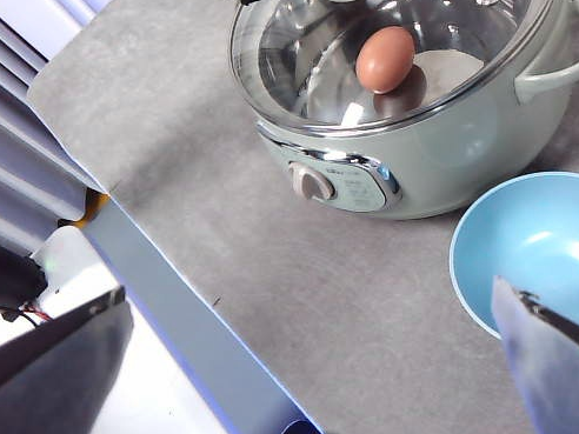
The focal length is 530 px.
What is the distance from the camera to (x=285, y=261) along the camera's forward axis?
46.9 cm

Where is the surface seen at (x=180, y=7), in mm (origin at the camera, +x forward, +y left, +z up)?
(737, 150, 291)

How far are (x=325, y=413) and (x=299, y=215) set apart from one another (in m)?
0.173

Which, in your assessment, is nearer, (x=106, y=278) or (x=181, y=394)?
(x=181, y=394)

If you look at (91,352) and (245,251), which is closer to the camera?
(91,352)

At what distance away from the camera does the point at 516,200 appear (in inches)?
14.04

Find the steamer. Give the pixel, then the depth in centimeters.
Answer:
(425,148), 33.0 centimeters

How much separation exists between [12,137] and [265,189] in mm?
1311

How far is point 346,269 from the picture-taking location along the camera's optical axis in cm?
43.9

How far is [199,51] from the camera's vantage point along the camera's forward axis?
0.671 metres

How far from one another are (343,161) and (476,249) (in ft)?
0.364

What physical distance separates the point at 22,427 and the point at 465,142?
0.979ft

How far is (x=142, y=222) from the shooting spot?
57.1cm

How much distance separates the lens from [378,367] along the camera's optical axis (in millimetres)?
390

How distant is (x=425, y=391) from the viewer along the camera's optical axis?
368 millimetres

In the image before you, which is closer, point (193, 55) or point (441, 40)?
point (441, 40)

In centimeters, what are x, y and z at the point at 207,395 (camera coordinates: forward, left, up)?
(46.4, 6.9, -15.2)

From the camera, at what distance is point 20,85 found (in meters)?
1.433

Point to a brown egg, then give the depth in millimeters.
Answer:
(385,60), 412 millimeters
